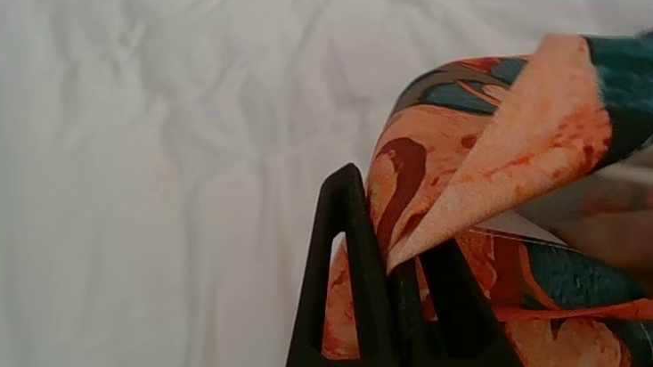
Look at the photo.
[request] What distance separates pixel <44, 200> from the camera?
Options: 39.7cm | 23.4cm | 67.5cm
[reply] 39.7cm
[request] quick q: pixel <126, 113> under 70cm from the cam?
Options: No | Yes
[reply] Yes
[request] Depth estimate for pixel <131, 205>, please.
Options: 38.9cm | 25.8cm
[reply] 38.9cm
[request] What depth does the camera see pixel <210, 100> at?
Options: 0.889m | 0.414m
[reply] 0.414m
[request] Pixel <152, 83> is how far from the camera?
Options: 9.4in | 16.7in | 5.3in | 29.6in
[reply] 16.7in
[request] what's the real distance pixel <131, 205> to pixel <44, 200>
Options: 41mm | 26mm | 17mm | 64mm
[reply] 64mm
